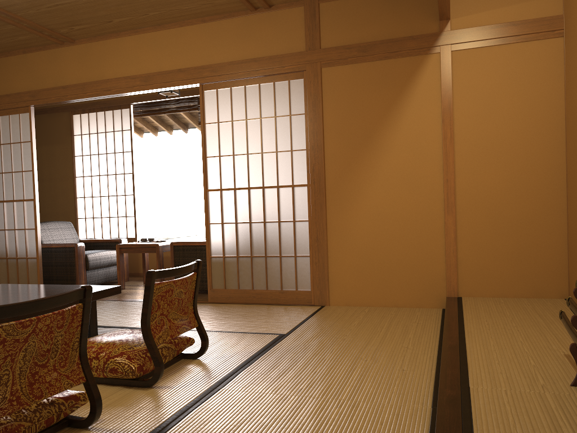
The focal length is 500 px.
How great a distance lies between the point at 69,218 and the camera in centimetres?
698

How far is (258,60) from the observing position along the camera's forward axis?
4193 mm

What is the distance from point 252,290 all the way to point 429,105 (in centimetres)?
210

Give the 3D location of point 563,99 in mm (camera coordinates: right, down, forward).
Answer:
(1931, -892, 3511)

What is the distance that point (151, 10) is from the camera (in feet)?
13.6

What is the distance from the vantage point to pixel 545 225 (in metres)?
3.58

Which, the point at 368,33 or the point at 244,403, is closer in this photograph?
the point at 244,403

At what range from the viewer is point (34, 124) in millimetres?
5048

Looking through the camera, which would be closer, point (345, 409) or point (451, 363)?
point (345, 409)

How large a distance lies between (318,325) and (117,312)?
5.90 feet

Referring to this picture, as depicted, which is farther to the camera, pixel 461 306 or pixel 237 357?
pixel 461 306

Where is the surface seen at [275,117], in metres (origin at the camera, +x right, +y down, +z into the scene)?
(-0.11, -0.92, 4.22)

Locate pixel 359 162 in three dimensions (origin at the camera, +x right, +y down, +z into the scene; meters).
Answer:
(0.56, -0.51, 3.98)

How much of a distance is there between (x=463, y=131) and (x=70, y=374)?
10.2 ft

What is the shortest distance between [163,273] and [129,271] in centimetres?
461

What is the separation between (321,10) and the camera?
403 cm

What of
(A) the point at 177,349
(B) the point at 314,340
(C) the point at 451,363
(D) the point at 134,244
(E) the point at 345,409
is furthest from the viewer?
(D) the point at 134,244

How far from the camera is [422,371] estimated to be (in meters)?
2.40

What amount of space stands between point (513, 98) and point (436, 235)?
113 cm

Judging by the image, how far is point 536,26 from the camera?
3532 mm

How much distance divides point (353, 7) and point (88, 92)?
258 centimetres

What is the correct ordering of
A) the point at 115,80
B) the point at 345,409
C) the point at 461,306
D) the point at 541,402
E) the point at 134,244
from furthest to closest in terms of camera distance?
the point at 134,244, the point at 115,80, the point at 461,306, the point at 345,409, the point at 541,402

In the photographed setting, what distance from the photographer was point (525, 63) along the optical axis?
3.58 meters
